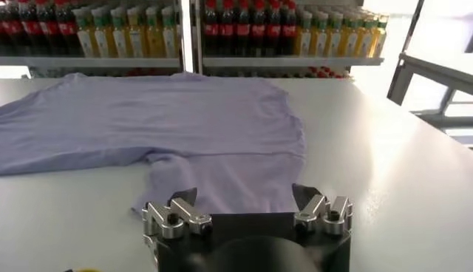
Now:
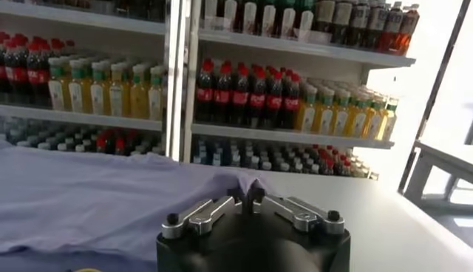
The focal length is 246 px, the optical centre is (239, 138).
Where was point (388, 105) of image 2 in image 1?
[379, 23]
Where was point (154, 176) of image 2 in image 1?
[190, 86]
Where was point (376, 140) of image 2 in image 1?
[368, 57]
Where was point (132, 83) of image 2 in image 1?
[148, 26]
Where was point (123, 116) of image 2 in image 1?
[145, 57]
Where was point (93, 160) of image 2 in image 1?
[145, 80]
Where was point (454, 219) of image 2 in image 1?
[447, 131]
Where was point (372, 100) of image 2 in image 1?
[364, 20]
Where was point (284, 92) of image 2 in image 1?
[282, 20]
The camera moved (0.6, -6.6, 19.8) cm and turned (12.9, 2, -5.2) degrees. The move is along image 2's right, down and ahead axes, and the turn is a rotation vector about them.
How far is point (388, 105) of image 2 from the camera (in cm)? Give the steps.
Match in image 1: (379, 23)
Lens distortion: small
Without the rotation = (379, 23) rotated by (-12.9, -2, 5.2) degrees = (365, 98)
Parallax in x = 365 - 388 = -23 px
Pixels from centre = 365 - 239 = 126 px
Depth = (focal length * move right - pixels from centre * move ahead) / parallax = (246 * 0.6 - 126 * 19.8) / (-23) = (147.6 - 2494.8) / (-23) = -2347.2 / (-23) = 102.1 cm
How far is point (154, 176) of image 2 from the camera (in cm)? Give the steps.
Match in image 1: (190, 86)
Lens distortion: small
Without the rotation = (190, 86) rotated by (-12.9, -2, 5.2) degrees = (185, 137)
Parallax in y = 137 - 176 = -39 px
Pixels from centre = 137 - 138 = -1 px
Depth = (focal length * move down - pixels from centre * move ahead) / parallax = (246 * (-6.6) - (-1) * 19.8) / (-39) = (-1623.6 - (-19.8)) / (-39) = -1603.8 / (-39) = 41.1 cm
